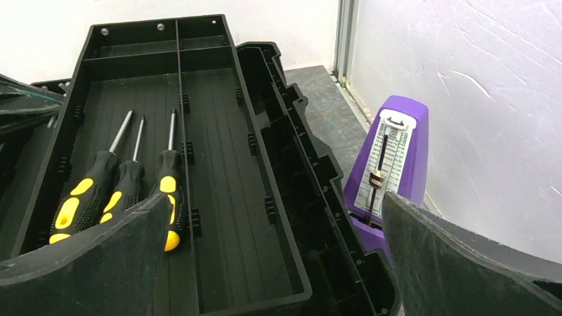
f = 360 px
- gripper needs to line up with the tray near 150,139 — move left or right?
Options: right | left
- left
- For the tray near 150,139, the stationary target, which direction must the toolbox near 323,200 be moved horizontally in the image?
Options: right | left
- left
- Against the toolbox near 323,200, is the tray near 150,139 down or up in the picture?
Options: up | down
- up
